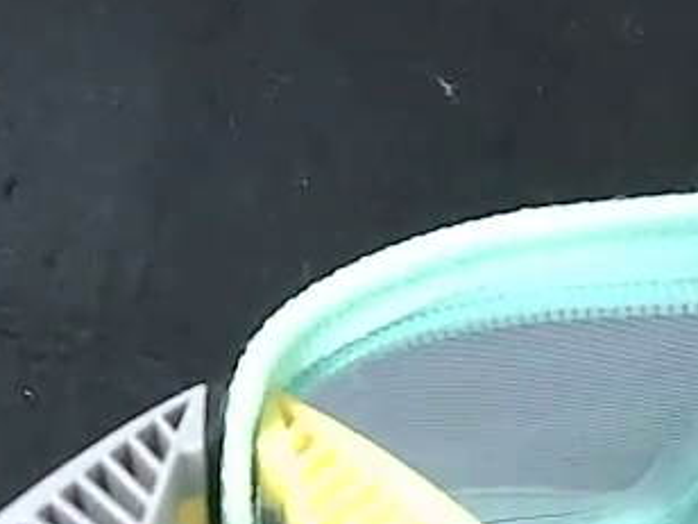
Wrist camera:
Tell me the distance from the camera to the spot at pixel column 422, row 225. Report lengths in cm. Number only.
30.2

Is distance camera to the spot at pixel column 676, row 21 smaller than 52 centimeters? (yes/no)
yes

Judging from the image, how far is the spot at pixel column 420, row 57 from the spot at pixel column 563, row 62, in cm? Number only.
4.3

How far away does the spot at pixel column 420, row 57 sit from the point where this was shot, in cm? Number only.
31.3

